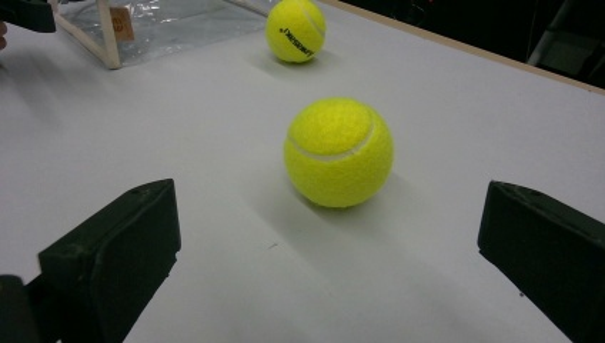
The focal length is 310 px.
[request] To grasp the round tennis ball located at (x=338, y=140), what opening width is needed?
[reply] 6.0 cm wide.
